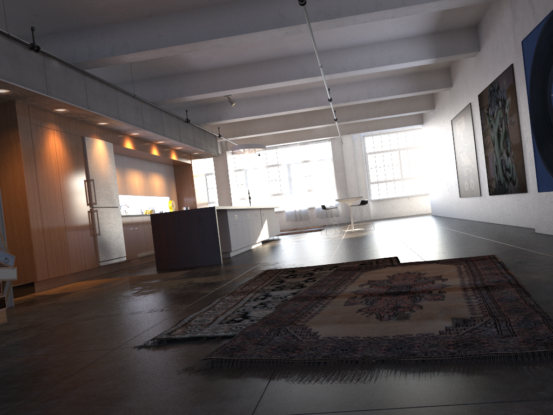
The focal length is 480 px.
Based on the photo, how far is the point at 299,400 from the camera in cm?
177

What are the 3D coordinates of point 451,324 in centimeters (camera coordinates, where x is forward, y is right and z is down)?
(244, 79, 54)

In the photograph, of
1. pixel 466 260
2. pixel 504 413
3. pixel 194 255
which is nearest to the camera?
pixel 504 413

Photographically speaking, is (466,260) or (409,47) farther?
(409,47)

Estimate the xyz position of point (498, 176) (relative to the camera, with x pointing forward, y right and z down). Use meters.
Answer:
(9.28, 3.91, -0.81)

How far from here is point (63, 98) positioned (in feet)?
23.0

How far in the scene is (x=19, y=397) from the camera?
219cm

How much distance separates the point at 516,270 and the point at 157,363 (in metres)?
2.99

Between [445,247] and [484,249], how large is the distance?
28.4 inches

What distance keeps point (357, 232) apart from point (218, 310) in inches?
358

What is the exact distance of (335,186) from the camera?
70.4 feet

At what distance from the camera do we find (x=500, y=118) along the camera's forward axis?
28.6 ft

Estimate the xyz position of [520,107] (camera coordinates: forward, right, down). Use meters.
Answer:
(7.68, 3.59, -1.78)

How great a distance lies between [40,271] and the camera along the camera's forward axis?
22.4ft

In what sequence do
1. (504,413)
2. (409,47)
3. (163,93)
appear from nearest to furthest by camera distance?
1. (504,413)
2. (409,47)
3. (163,93)

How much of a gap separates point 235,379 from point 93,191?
7165mm

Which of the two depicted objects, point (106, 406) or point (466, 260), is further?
point (466, 260)

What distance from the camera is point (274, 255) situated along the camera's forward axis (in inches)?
331

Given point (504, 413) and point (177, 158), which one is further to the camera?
point (177, 158)

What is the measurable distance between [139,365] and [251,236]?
27.4 feet

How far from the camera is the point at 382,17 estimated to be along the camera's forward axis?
721 centimetres

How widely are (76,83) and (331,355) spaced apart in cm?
687

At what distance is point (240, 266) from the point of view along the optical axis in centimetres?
717
